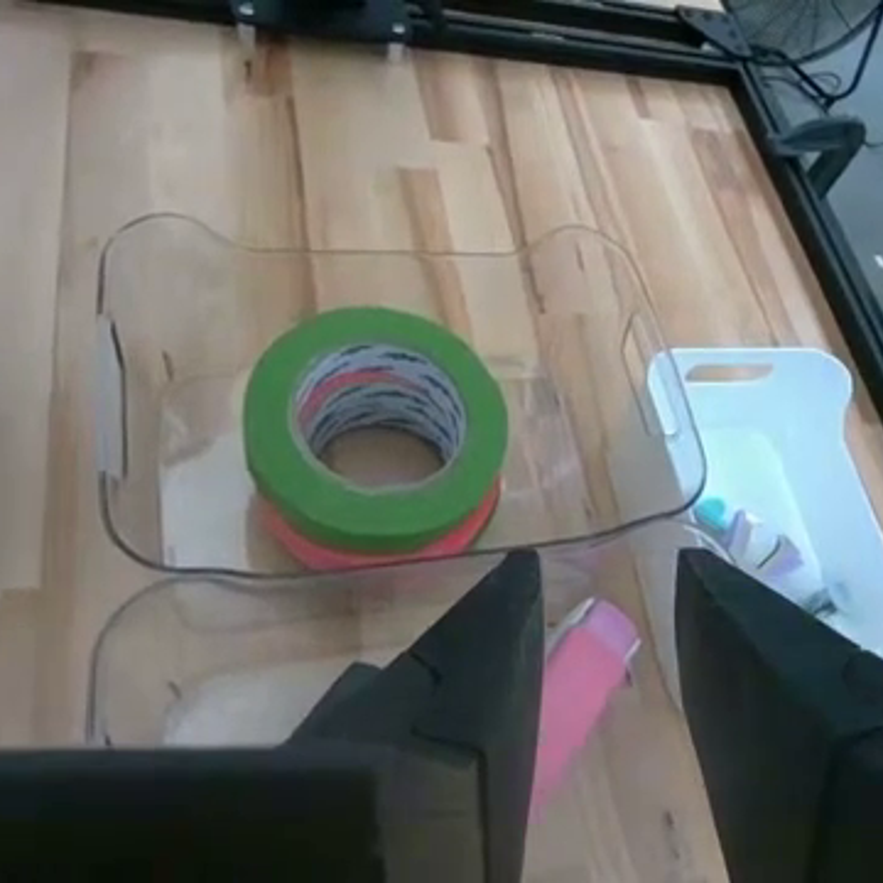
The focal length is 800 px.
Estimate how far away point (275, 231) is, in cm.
49.6
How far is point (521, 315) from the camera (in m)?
0.52
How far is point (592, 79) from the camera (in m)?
0.68
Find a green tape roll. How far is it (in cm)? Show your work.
Pixel: (364, 369)
Endpoints: (244, 430), (506, 430)
Size in the image = 506 - 244 = 262 px
Physical size ≈ 11.9 cm
Depth = focal length * physical size / size in the image = 800 * 11.9 / 262 = 36.3 cm
